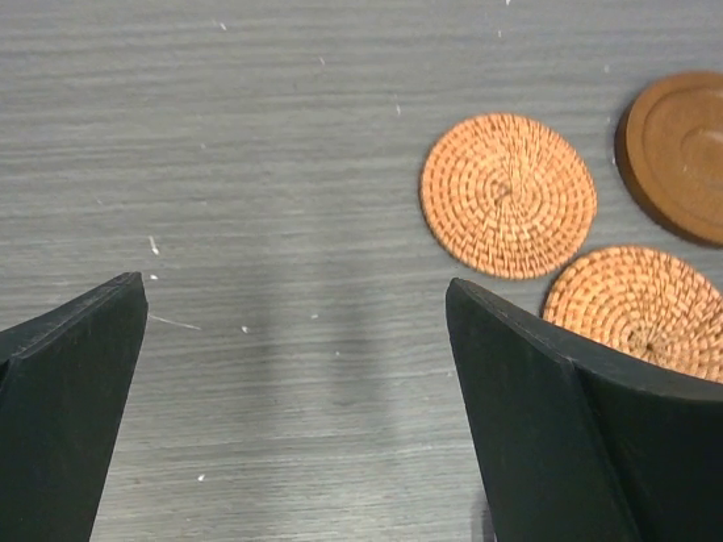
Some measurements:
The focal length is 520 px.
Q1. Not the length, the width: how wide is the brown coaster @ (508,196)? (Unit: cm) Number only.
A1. 9.6

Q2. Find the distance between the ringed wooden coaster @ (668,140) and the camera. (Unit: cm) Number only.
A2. 29.7

